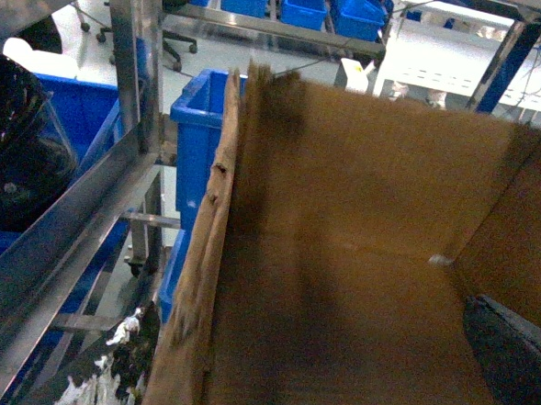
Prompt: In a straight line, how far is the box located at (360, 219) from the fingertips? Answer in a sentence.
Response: From the fingertips, the distance to the box located at (360, 219) comes to 0.344 metres.

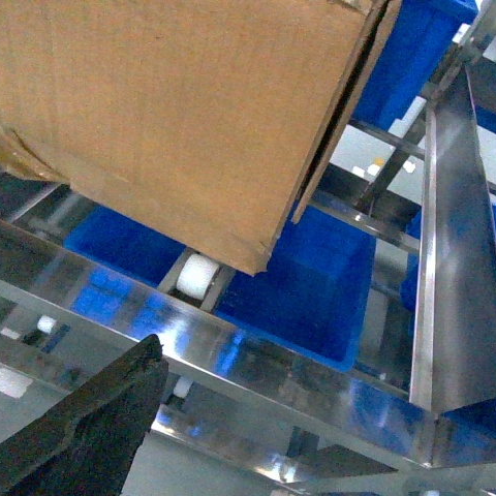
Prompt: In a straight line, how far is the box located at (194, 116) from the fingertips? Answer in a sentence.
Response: From the fingertips, the distance to the box located at (194, 116) comes to 0.171 metres.

